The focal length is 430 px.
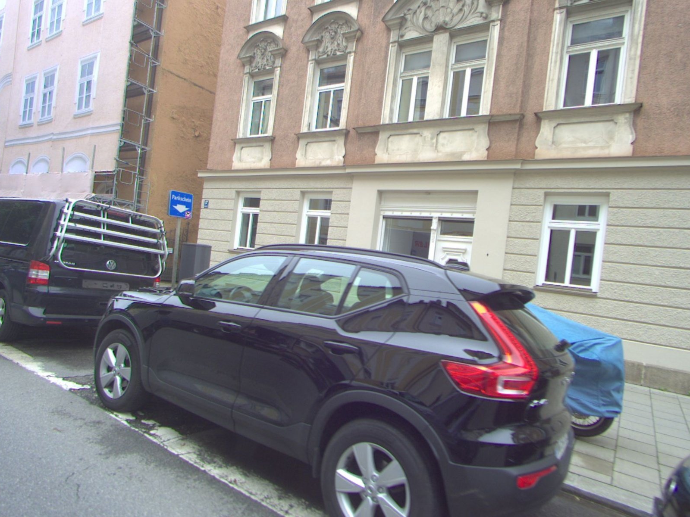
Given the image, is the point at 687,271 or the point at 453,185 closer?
the point at 687,271

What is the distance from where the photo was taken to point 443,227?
1010 centimetres

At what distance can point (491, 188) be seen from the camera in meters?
8.81

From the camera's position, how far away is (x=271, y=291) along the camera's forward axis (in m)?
2.85

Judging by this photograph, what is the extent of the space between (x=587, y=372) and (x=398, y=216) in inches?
255

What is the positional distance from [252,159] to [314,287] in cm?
1056

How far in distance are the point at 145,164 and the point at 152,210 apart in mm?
1656

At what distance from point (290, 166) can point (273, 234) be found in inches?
75.4

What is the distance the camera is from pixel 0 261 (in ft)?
18.9

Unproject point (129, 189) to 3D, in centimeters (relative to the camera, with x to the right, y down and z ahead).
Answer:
(-833, -255, 1673)

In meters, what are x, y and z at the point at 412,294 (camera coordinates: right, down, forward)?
(0.40, 0.21, 2.48)

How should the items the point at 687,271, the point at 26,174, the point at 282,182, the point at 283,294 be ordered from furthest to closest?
the point at 26,174 > the point at 282,182 > the point at 687,271 > the point at 283,294

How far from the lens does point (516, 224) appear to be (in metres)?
8.50

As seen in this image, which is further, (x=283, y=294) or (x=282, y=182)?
(x=282, y=182)

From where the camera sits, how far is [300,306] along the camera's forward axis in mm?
2911

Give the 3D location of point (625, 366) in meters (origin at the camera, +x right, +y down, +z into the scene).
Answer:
(2.82, 1.05, 4.18)

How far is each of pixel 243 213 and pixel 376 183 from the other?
492 cm

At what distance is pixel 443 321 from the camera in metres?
2.35

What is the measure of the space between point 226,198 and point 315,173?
12.1ft

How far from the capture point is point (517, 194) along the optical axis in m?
8.56

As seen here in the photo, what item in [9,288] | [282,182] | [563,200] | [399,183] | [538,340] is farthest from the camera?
[282,182]

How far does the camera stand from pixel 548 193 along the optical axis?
8325mm
